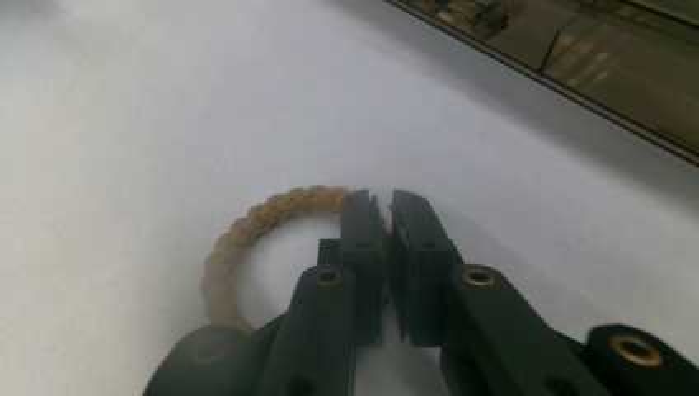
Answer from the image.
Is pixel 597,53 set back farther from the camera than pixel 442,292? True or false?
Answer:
True.
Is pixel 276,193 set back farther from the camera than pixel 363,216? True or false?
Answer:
True.
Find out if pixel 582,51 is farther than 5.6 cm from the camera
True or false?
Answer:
True.
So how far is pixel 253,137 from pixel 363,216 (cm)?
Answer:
Around 7.6 cm.
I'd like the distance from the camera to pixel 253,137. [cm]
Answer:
Around 14.2 cm.
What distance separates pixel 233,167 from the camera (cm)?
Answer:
Around 13.5 cm.
